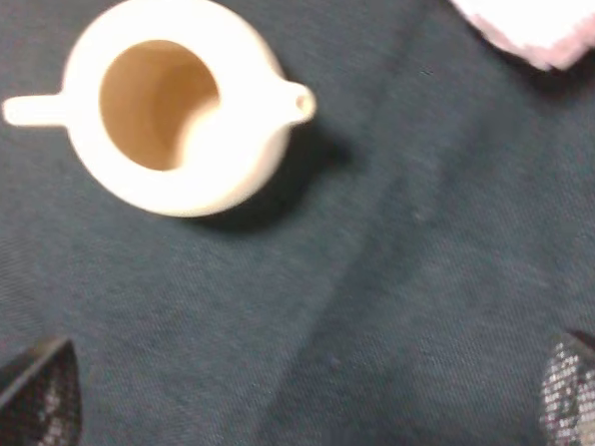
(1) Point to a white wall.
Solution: no white wall in this image
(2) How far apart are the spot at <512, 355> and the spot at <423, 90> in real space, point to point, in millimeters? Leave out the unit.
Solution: 129
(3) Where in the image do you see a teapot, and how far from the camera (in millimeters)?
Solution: <174, 102>, 281 mm
